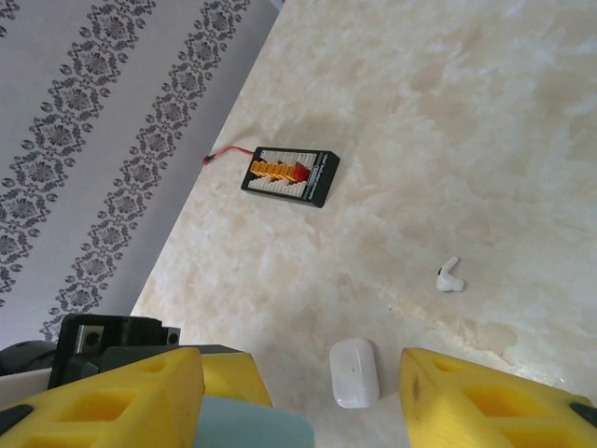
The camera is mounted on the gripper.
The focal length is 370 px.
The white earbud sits 31.1 cm from the camera.
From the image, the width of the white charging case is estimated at 4.3 cm.
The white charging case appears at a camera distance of 32.2 cm.
